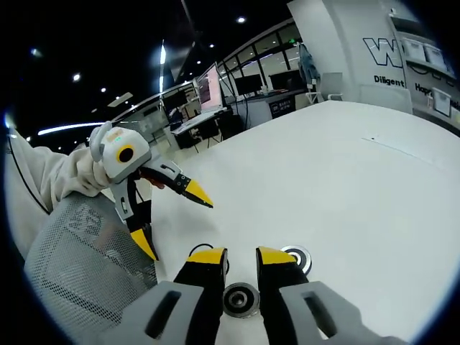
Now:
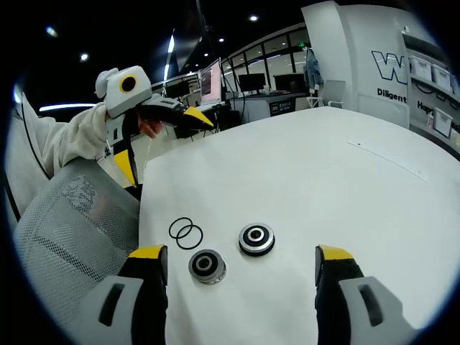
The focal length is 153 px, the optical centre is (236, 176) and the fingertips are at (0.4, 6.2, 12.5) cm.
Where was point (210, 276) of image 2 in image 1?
[247, 312]
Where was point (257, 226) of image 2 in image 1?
[292, 250]
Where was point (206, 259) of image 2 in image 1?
[240, 294]
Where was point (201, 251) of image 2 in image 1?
[232, 286]
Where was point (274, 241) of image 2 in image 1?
[311, 264]
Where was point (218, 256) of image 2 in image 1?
[253, 289]
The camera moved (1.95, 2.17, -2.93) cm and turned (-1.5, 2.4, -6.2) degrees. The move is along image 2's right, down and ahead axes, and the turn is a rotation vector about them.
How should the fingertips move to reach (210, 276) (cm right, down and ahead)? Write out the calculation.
Same point in image 1: (247, 312)
Lens distortion: too large to triangulate
Estimated depth ≈ 13.4 cm
Right of the camera ≈ -2.7 cm
Down from the camera ≈ 10.5 cm
From the fingertips = (right, down, depth) − fingertips = (-2.7, 10.5, 13.4) − (0.4, 6.2, 12.5) = (-3.1, 4.3, 0.9) cm
Is that point where the fingertips would close? no
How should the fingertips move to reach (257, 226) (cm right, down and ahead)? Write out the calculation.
Same point in image 1: (292, 250)
Lens distortion: too large to triangulate
Estimated depth ≈ 18.0 cm
Right of the camera ≈ 2.6 cm
Down from the camera ≈ 6.2 cm
From the fingertips = (right, down, depth) − fingertips = (2.6, 6.2, 18.0) − (0.4, 6.2, 12.5) = (2.2, 0.0, 5.5) cm
Is that point where the fingertips would close? no
